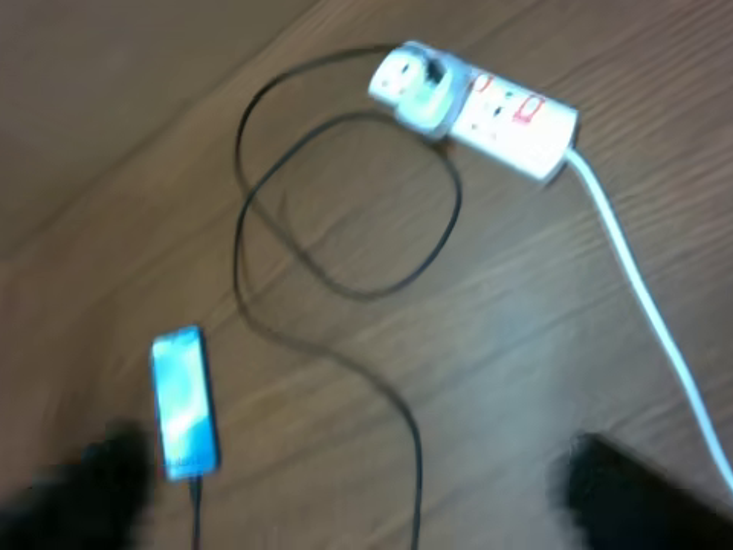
A grasp on the white adaptor @ (451, 100) requires a jaw opening of about 6.7 centimetres.
The longest visible dimension of the phone @ (179, 364) is 16.3 centimetres.
